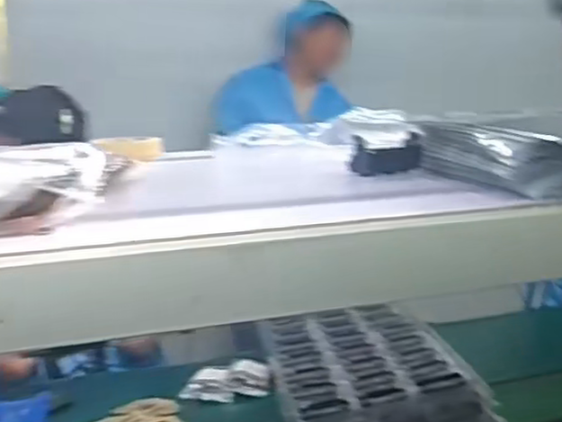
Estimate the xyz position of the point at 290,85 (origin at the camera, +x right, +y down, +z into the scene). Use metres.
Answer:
(0.038, -0.417, 2.221)

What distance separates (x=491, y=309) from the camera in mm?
1960

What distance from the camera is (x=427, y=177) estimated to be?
2.198 feet

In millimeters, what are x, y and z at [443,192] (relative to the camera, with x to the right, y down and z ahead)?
(137, -16, 550)

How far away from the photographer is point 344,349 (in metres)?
1.210

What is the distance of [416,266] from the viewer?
2103 millimetres

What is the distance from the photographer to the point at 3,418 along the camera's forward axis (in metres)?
1.137

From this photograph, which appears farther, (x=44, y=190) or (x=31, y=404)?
(x=31, y=404)

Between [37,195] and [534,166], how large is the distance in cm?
35.6

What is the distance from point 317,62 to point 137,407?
1295mm

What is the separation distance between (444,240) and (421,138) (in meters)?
1.403

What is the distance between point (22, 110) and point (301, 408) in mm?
884

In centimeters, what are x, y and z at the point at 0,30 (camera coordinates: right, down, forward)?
(-86.8, -57.3, 224.8)

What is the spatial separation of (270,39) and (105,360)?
1.576m

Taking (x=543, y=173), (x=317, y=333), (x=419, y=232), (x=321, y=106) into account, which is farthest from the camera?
(x=321, y=106)

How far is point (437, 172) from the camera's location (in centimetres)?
65.2

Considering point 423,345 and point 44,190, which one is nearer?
point 44,190

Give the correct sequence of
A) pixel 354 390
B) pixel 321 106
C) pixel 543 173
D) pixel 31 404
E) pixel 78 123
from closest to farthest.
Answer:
pixel 543 173 → pixel 354 390 → pixel 31 404 → pixel 78 123 → pixel 321 106

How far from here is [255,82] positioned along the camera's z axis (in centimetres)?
229.2

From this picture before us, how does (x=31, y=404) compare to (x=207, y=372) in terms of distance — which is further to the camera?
(x=207, y=372)

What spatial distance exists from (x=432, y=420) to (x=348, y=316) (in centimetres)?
37.0

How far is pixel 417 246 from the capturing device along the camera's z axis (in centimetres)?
209.1

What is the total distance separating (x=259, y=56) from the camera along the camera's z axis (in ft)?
9.170
